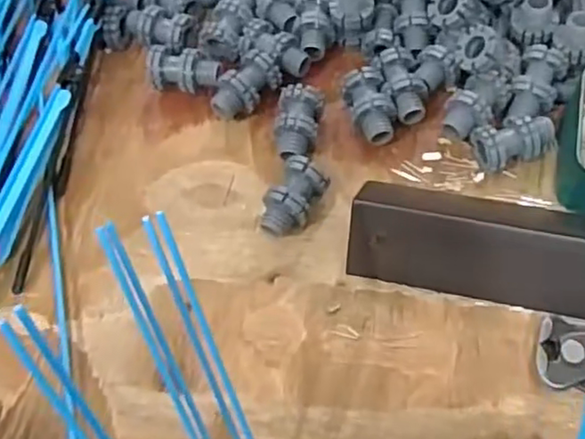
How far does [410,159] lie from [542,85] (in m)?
0.075

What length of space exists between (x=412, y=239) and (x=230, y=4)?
0.569ft

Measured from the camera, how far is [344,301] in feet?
0.923

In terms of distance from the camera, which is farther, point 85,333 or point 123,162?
point 123,162

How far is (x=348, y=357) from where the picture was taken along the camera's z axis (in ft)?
0.889

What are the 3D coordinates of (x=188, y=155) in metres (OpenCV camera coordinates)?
(-0.055, -0.034, 0.326)

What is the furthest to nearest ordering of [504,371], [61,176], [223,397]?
1. [61,176]
2. [504,371]
3. [223,397]

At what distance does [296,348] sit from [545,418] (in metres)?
0.109

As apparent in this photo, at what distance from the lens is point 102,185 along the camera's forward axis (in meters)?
0.319

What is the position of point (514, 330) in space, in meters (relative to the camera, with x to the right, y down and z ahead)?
(0.099, 0.050, 0.266)

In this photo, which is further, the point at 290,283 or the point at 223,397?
the point at 290,283

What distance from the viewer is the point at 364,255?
0.276m

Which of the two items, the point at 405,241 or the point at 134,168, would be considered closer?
the point at 405,241

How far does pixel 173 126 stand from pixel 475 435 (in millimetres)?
216

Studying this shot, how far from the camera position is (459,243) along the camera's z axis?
26.4cm

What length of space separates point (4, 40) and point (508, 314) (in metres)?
0.313

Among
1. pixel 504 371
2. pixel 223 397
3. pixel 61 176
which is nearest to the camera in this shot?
pixel 223 397

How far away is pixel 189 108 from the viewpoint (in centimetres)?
33.8

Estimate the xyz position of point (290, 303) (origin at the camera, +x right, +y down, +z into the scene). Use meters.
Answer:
(0.000, 0.039, 0.284)

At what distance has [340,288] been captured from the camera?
0.284 m

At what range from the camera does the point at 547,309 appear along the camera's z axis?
0.863ft

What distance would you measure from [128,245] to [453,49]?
0.627ft

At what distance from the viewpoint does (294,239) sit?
11.66 inches
